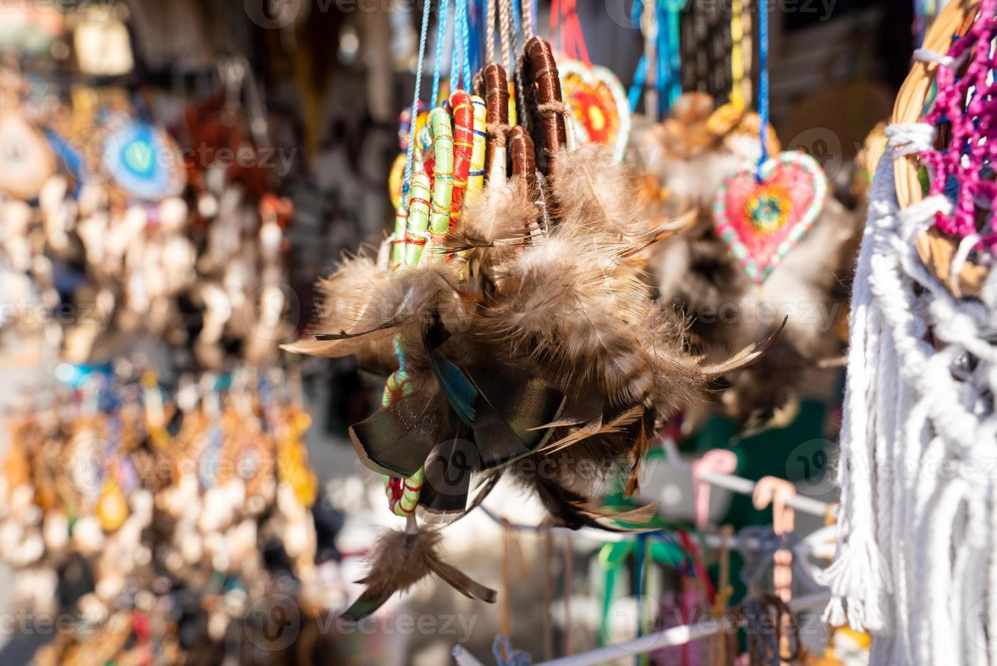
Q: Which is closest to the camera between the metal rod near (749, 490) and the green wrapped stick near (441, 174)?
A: the green wrapped stick
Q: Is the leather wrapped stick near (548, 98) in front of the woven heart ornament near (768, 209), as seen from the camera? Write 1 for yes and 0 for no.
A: 1
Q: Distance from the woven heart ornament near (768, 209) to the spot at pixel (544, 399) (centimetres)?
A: 25.4 cm
